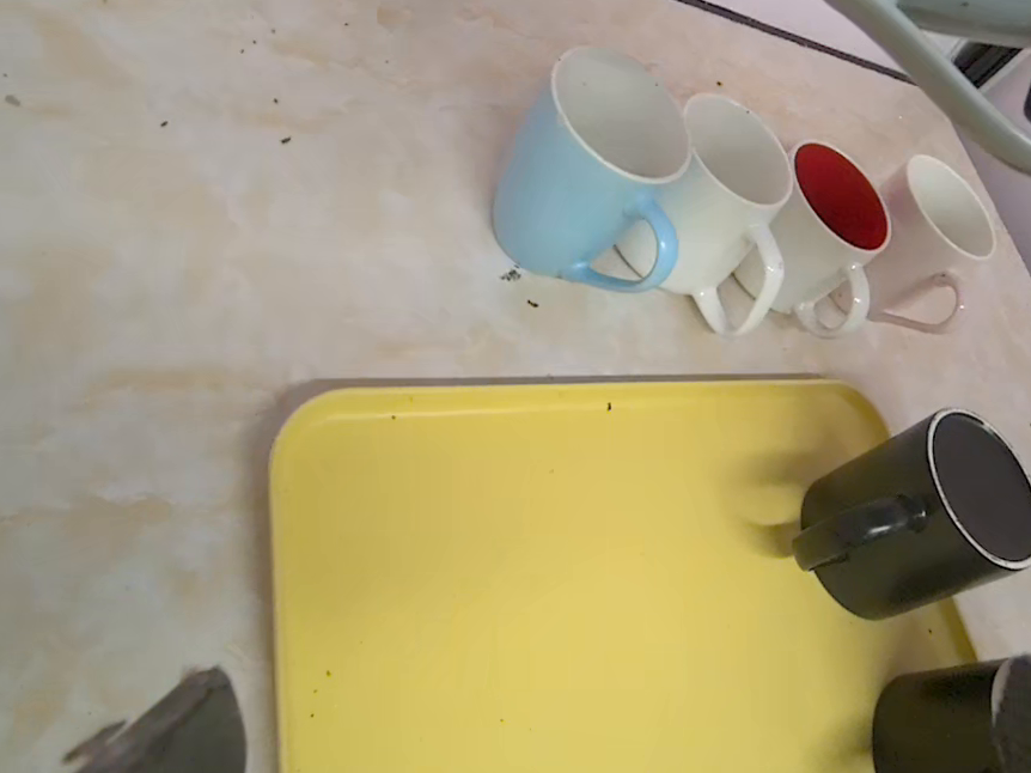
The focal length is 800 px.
**Question:** Actual length of the black mug near (921, 518), please. I need it in cm.
**Answer:** ~11.9 centimetres

**Question:** Checking: how far is the yellow tray near (578, 688) from my camera right now? I need it in cm.
**Answer:** ~34.7 centimetres

**Question:** how far away is the black mug near (921, 518) from the camera in this shot
I need it in cm.
**Answer:** ~39.1 centimetres

